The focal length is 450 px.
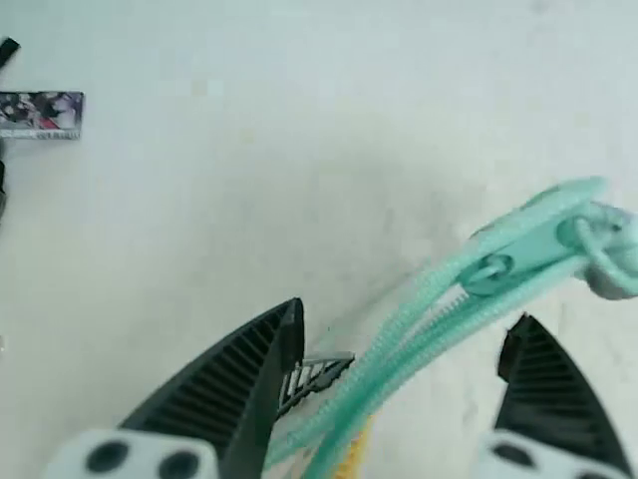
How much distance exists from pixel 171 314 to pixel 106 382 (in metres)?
0.081

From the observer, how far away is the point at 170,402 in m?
0.089

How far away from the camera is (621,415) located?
267mm

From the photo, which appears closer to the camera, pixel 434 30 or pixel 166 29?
pixel 434 30

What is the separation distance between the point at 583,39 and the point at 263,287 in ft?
0.952

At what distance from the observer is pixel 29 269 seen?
1.401 ft

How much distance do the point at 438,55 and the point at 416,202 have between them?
11.5 centimetres

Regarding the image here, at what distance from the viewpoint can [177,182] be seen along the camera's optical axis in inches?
15.50

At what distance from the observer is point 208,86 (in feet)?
1.323

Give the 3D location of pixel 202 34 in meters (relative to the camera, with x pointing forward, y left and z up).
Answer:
(0.416, 0.117, 0.189)

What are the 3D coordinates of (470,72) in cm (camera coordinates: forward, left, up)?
(33.2, -10.3, 12.3)

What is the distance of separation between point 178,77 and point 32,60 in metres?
0.199

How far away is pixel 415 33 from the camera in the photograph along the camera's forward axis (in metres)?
0.351

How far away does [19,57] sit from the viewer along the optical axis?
0.491 metres

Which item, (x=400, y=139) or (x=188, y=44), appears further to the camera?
(x=188, y=44)

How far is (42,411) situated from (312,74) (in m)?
0.371

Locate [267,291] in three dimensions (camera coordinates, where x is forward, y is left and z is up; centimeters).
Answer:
(34.8, 4.8, -4.0)

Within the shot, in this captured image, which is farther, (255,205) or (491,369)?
(255,205)

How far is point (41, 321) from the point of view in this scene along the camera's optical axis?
410 millimetres

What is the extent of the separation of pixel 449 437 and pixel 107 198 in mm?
350

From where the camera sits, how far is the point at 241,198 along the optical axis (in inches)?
14.61
